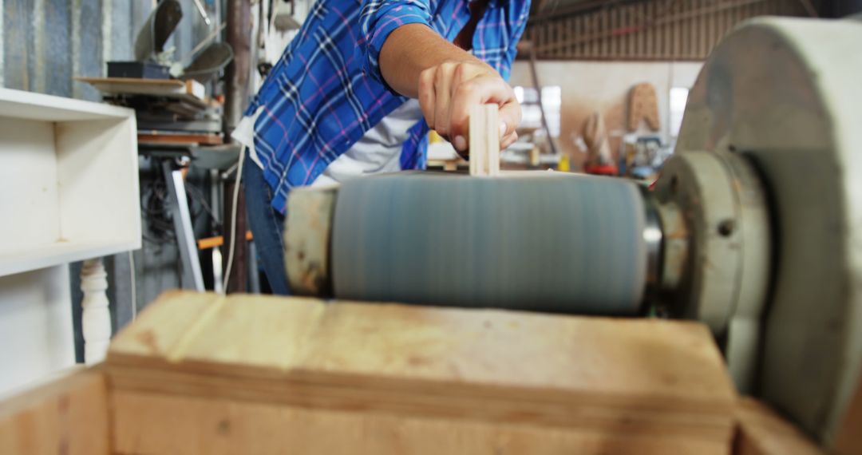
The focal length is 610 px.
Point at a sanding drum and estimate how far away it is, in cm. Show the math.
Pixel: (474, 242)
Edges: (286, 237), (647, 245)
Span in the image = √((647 - 286)² + (245 - 237)²) = 361 px
Real span ≈ 29.7 cm
Distance = focal length × real span / span in the image = 610 × 29.7 / 361 = 50.2 cm
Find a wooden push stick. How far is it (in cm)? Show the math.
Pixel: (484, 140)
Edges: (484, 104), (484, 175)
Span in the image = 175 - 104 = 71 px
Real span ≈ 6.6 cm
Distance = focal length × real span / span in the image = 610 × 6.6 / 71 = 56.7 cm
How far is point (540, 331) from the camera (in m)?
0.45
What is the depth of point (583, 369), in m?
0.43
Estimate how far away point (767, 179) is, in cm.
49.0
